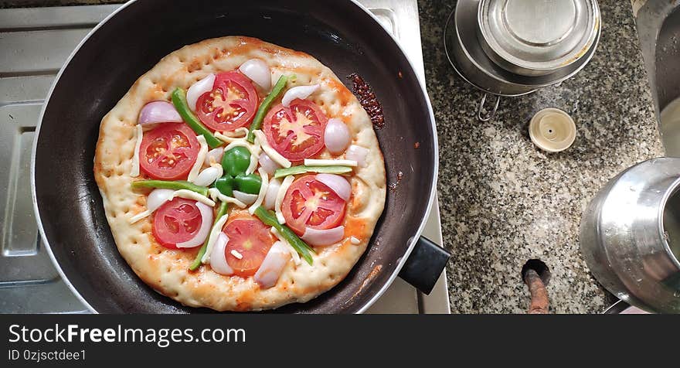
Input: Looking at this photo, what's the depth of pixel (204,34)? [mm] Leave out the unit.
Output: 626
Input: Estimate the camera's range to the red tomato slice near (296,129). [mm] Leave out the unit.
Output: 597
Input: What's the length of the vector from the red tomato slice near (296,129) to the pizza near (240,175)? [mm] Leave out the unit.
Output: 56
Input: What is the depth value of the pizza crust? [mm] Leave out the unit.
Output: 580
Input: Depth to pixel (468,97), please. [mm] Leave out the unit.
Output: 682
